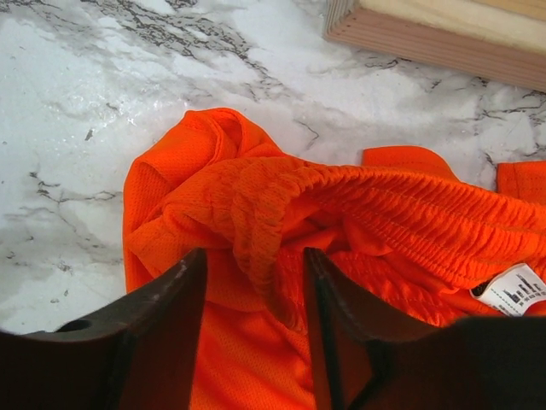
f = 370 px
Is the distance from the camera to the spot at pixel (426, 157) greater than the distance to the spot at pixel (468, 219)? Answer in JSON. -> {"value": true}
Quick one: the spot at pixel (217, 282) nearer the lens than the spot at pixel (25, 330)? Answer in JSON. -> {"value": true}
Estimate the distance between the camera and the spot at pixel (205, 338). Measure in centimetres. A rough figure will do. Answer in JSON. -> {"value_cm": 17}
